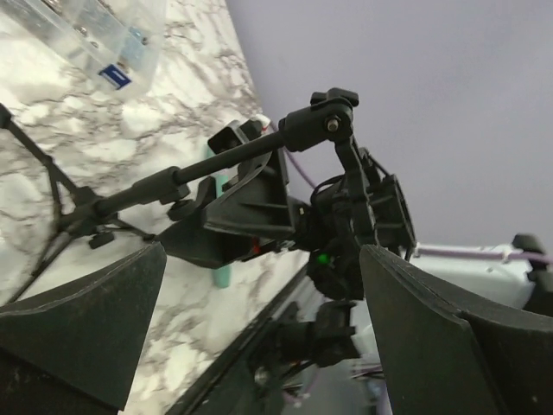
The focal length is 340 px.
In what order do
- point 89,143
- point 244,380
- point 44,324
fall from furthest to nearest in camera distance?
point 244,380 → point 89,143 → point 44,324

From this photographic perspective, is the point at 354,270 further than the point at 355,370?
No

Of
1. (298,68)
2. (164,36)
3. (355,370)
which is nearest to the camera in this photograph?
(164,36)

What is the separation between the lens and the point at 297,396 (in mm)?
589

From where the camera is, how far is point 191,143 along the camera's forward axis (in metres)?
0.518

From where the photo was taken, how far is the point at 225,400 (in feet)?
1.452

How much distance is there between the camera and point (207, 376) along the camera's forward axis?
42.6 centimetres

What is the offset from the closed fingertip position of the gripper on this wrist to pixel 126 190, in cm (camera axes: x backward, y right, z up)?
(-11.1, -11.1, 3.5)

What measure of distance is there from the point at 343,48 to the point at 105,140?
21.68 inches

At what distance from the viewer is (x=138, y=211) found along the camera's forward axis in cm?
39.8

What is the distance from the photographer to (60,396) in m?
0.077

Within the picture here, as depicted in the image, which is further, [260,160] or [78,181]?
[78,181]

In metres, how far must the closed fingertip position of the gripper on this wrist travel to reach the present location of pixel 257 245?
0.172

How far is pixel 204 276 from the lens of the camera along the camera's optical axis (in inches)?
18.40

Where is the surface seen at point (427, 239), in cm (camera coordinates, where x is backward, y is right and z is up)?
(-75.4, 33.2, -6.1)

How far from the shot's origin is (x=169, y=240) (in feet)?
0.947

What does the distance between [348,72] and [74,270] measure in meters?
0.647

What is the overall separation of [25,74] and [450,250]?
0.487m

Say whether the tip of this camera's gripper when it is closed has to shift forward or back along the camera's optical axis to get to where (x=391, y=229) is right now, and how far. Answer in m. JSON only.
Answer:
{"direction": "forward", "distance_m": 0.111}

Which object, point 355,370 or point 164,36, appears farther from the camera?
point 355,370

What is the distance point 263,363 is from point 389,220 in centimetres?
36.2

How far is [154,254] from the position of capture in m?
0.136

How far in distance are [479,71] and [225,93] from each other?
0.487 metres

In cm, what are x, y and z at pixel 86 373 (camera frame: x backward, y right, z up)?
(-8.7, -5.0, -4.2)

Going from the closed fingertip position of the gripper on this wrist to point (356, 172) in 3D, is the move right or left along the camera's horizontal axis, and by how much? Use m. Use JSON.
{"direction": "right", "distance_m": 0.053}

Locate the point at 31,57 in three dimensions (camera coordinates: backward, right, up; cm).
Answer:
(-33.0, -24.4, 15.2)

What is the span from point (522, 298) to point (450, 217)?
38.4cm
